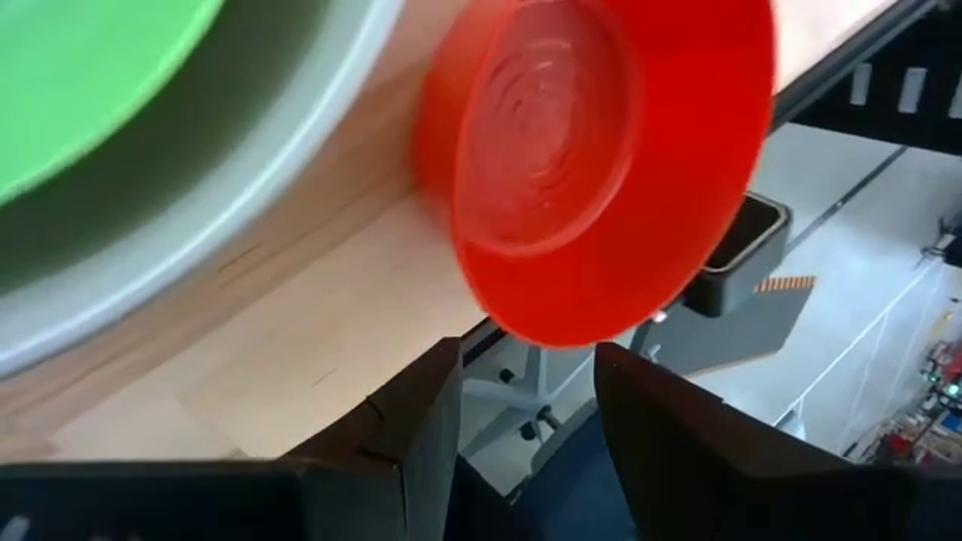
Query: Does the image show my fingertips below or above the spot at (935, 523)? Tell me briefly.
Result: The fingertips appear above the spot at (935, 523) in the image.
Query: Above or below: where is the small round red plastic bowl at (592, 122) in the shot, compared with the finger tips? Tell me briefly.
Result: The small round red plastic bowl at (592, 122) appears above the finger tips in the shot.
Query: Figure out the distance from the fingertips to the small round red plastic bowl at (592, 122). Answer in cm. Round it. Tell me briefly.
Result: I estimate 11 cm.
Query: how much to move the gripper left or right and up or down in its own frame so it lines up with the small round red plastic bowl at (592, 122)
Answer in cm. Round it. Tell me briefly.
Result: Move the gripper 3 cm right and 5 cm up.
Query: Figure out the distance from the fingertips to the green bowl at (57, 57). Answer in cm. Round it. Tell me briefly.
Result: I estimate 10 cm.
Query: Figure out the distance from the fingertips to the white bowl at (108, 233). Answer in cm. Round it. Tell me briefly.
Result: I estimate 8 cm.
